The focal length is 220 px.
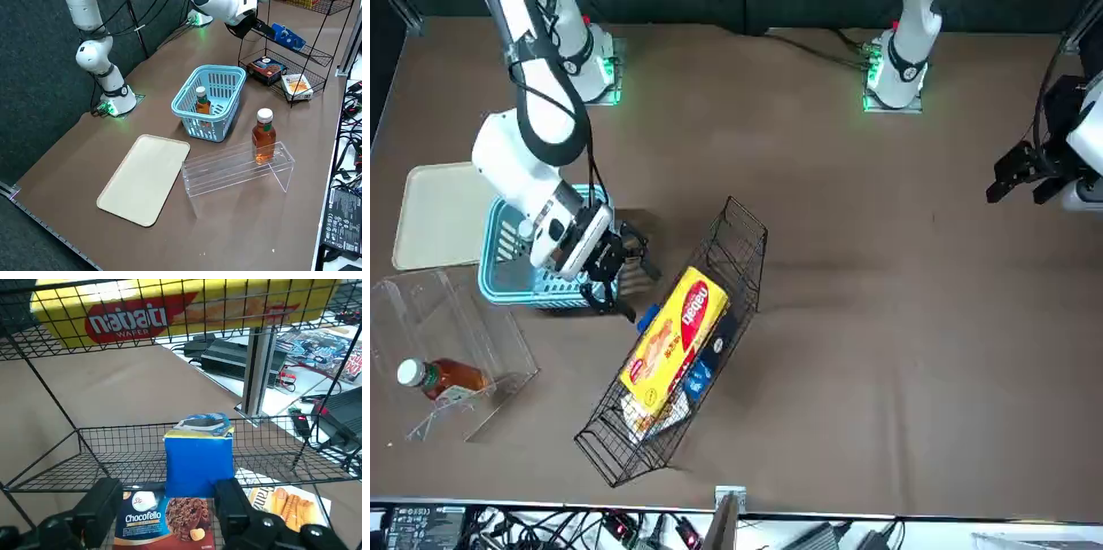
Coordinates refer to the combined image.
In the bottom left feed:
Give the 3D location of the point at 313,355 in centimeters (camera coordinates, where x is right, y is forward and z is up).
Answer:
(42.9, 71.2, 20.2)

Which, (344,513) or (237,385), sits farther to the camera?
(237,385)

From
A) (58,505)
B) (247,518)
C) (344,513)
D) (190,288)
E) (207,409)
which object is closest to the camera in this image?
(247,518)

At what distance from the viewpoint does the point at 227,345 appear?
0.73m

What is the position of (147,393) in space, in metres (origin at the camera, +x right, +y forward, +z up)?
(-0.111, 0.685, 0.074)

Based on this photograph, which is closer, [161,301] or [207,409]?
[161,301]

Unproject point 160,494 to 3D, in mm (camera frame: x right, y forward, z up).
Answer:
(-39, 385, -137)

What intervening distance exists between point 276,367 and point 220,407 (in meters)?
0.20

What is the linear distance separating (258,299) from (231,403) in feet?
1.60

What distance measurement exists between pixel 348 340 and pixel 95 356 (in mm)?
931

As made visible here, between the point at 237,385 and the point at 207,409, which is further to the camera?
the point at 237,385

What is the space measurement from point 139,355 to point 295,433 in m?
0.62

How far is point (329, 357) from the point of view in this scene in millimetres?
695

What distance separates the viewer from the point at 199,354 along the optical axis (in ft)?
2.64

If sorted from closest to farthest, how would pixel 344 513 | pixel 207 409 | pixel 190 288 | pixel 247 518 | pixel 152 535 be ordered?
pixel 247 518 < pixel 190 288 < pixel 152 535 < pixel 344 513 < pixel 207 409

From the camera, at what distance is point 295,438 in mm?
514

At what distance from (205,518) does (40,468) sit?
42.4 cm

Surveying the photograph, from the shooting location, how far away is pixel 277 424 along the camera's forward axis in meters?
0.55

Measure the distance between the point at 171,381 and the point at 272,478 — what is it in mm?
433

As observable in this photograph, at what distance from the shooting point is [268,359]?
451 mm

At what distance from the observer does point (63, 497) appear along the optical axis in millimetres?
468

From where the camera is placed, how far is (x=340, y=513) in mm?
390

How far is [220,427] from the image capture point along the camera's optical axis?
22.0 centimetres
